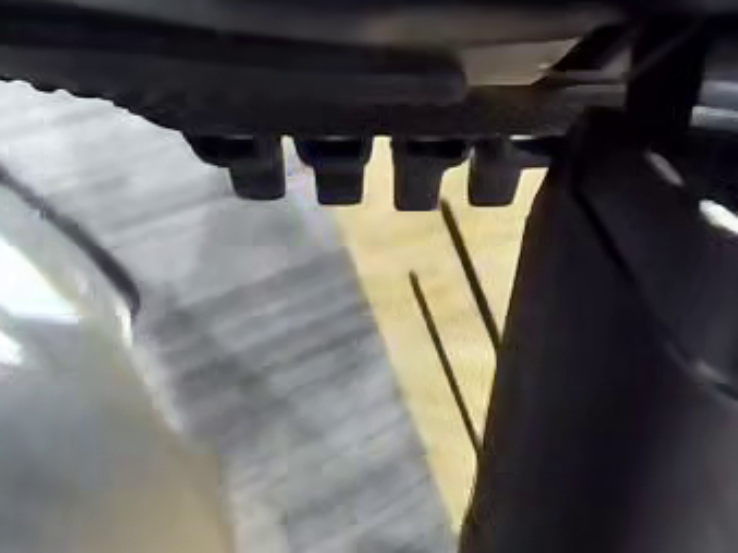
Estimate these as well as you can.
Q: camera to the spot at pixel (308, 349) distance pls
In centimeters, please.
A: 64.4
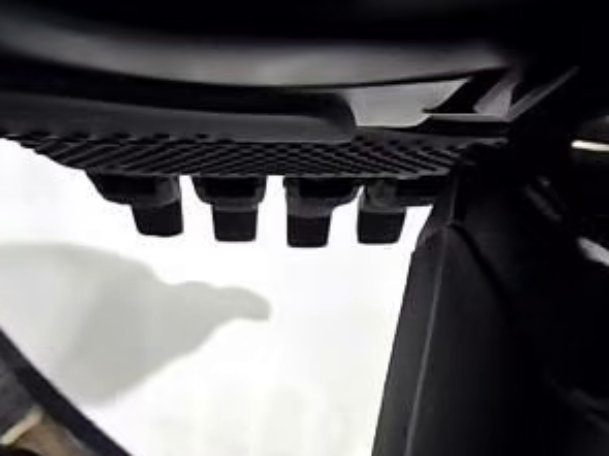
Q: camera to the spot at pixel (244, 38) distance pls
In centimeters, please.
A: 5.0
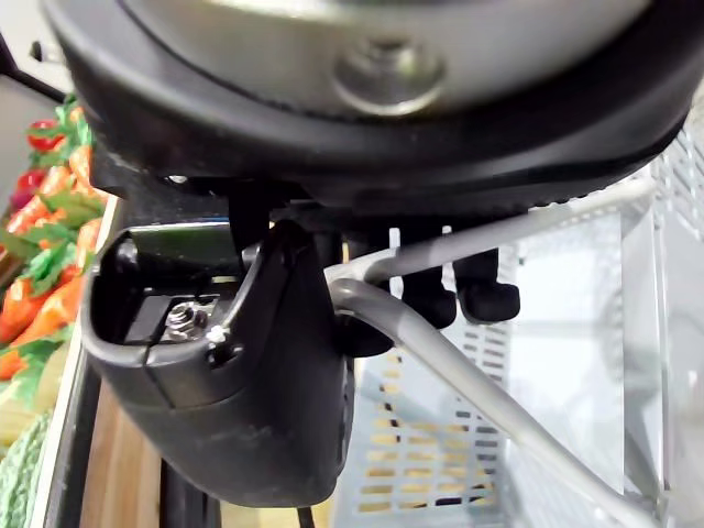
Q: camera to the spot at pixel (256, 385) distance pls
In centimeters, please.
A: 5.4
